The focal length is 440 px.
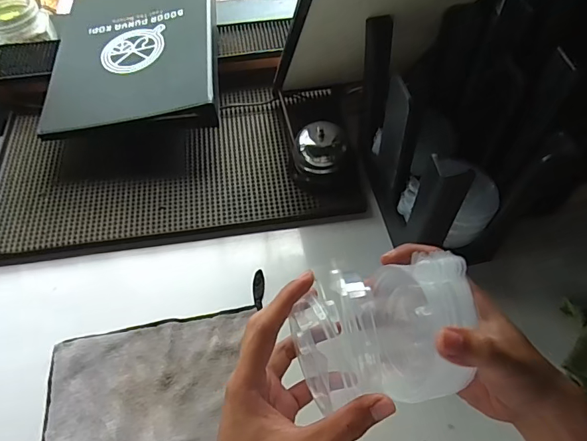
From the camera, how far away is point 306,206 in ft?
1.964

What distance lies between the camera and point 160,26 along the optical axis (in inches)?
26.67

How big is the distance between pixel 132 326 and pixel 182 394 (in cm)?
10.3

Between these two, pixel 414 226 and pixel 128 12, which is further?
pixel 128 12

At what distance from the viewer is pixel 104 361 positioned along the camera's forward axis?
482 mm

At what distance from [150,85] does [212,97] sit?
9.9cm

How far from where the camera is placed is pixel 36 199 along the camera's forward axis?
614mm

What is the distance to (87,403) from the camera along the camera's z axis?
1.502 ft

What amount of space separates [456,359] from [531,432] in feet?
0.414

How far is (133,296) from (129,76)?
0.308 m

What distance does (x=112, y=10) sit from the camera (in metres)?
0.716

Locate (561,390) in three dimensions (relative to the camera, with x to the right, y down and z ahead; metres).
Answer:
(0.179, 0.113, 0.293)

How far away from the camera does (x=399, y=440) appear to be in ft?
1.433

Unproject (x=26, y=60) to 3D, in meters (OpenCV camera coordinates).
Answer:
(-0.422, -0.253, 0.710)

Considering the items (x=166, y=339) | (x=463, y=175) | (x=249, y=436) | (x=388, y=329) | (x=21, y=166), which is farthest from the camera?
(x=21, y=166)

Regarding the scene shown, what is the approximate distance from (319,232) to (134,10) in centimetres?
47.3

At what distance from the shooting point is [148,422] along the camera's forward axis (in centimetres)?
45.0

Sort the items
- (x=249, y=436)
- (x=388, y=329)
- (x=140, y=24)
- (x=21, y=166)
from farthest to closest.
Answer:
1. (x=140, y=24)
2. (x=21, y=166)
3. (x=388, y=329)
4. (x=249, y=436)

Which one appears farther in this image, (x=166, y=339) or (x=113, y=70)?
(x=113, y=70)

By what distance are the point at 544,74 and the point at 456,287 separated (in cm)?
28.4

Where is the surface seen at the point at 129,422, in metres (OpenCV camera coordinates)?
(-0.164, 0.202, 0.447)

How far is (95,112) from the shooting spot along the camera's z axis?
1.944ft

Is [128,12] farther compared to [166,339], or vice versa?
[128,12]
